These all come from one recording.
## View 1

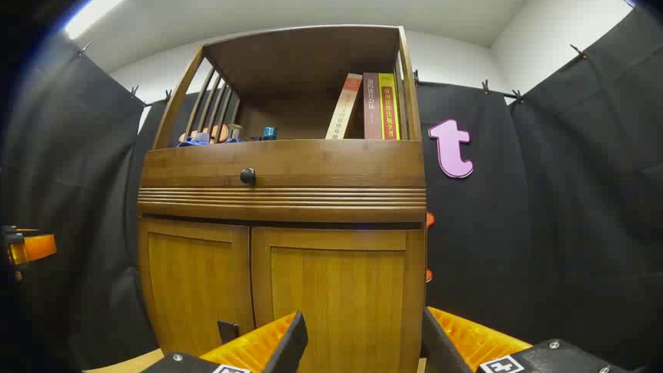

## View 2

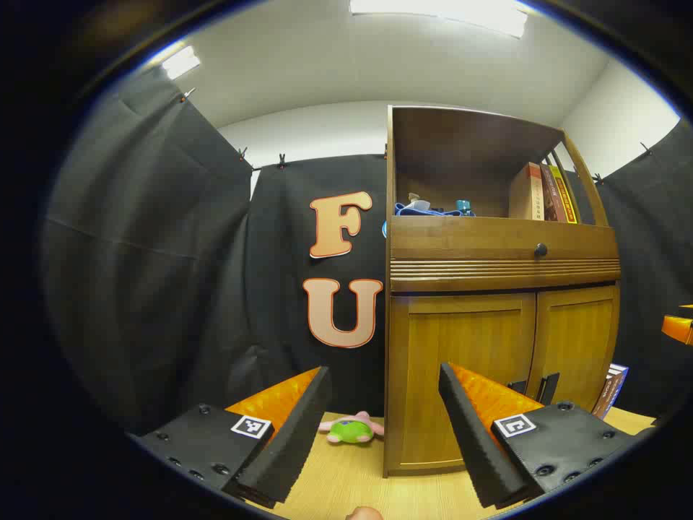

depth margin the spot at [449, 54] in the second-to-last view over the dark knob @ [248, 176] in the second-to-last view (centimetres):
138
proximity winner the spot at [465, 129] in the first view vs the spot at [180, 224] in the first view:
spot at [180, 224] in the first view
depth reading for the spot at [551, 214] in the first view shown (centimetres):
71
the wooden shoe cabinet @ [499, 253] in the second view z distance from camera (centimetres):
32
